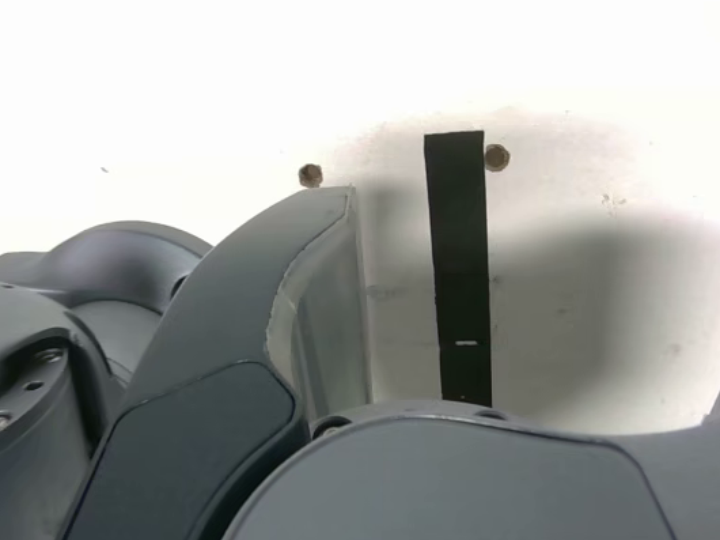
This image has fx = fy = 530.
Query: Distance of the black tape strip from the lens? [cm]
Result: about 18.1 centimeters
